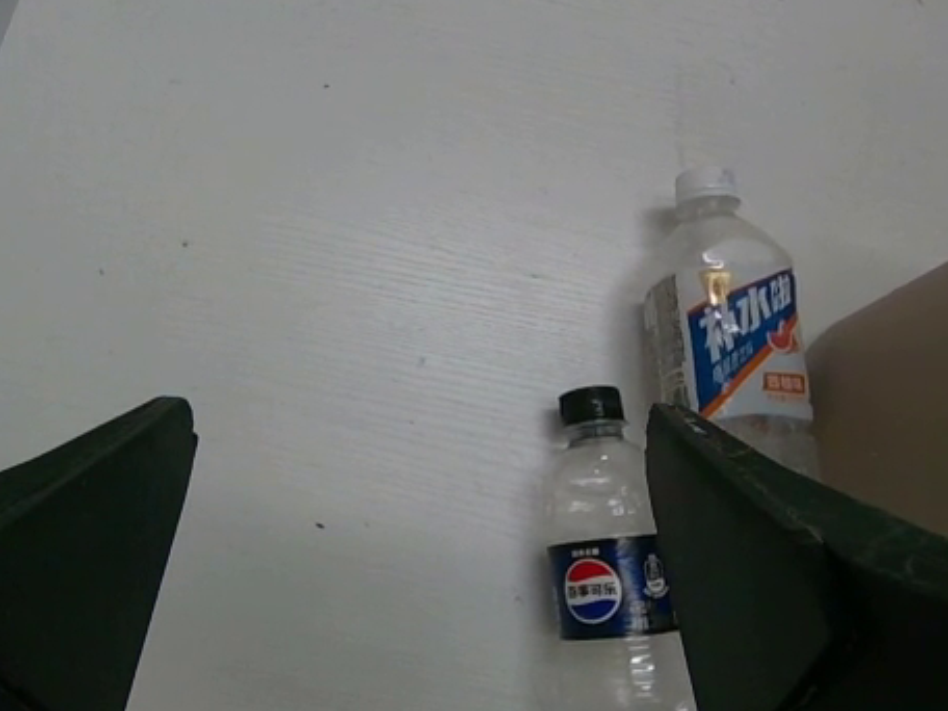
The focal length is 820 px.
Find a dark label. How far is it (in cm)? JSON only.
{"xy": [610, 581], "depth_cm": 34.5}
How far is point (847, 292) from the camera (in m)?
0.445
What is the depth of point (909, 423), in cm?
31.8
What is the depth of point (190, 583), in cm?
37.9
